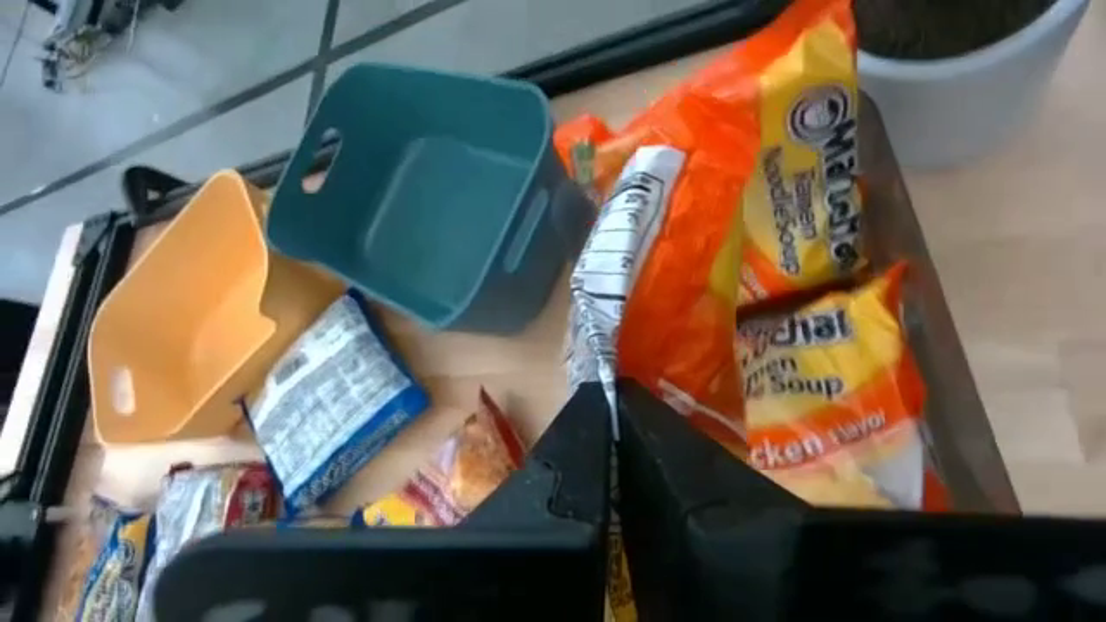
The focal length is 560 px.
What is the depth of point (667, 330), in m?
0.113
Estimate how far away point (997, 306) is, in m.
0.242
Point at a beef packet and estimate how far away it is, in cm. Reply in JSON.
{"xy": [339, 399], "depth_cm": 36.8}
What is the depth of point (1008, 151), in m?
0.255
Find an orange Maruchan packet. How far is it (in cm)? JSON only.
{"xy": [835, 389], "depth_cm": 21.9}
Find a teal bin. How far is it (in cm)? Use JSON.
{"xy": [446, 215], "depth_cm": 41.1}
